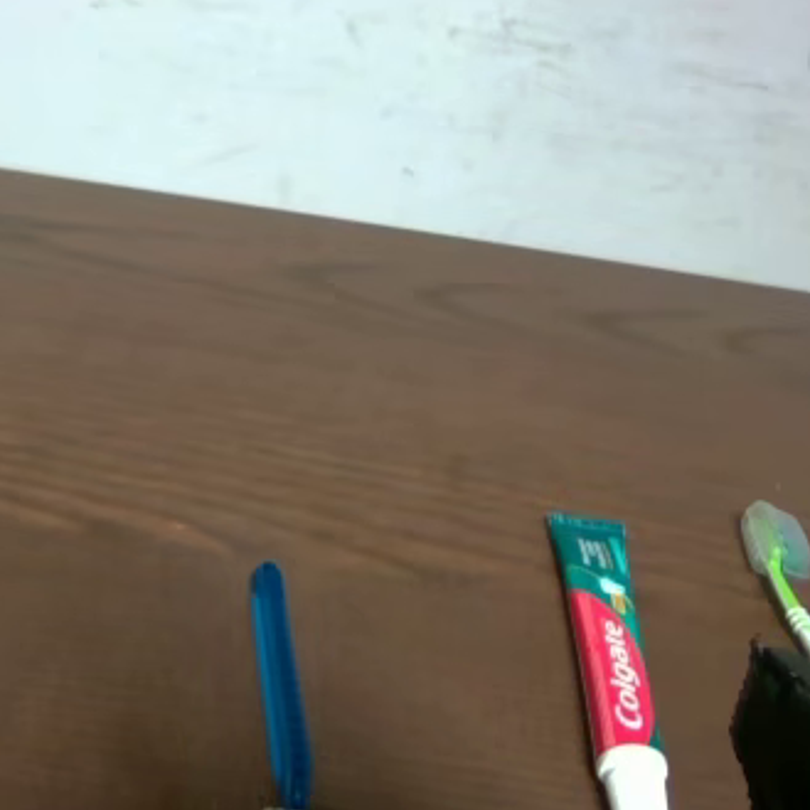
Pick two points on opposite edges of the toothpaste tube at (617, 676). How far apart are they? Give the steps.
Physical size ≈ 2.2 cm
Edge pixels: (584, 683), (644, 672)
Apparent size = √((644 - 584)² + (683 - 672)²) = 61 px
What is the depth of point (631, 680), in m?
0.279
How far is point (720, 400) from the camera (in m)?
0.467
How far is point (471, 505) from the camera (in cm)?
36.4
